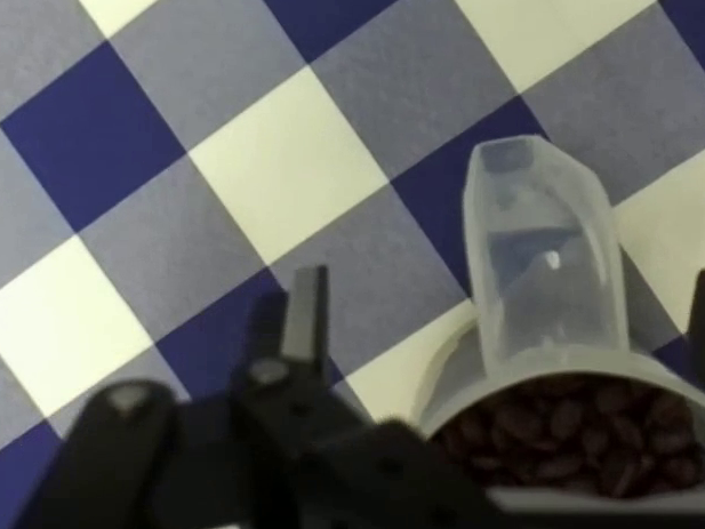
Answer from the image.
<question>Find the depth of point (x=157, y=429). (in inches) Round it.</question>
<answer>4</answer>
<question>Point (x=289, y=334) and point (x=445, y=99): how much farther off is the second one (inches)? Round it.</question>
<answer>4</answer>
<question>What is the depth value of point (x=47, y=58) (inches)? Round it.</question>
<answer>10</answer>
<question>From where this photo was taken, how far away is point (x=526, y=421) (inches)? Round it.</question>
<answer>9</answer>
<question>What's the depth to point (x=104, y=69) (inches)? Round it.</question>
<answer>10</answer>
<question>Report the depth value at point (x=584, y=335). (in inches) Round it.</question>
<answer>8</answer>
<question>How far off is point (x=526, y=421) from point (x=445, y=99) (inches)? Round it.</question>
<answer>4</answer>
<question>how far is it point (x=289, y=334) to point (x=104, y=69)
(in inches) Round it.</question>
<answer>6</answer>
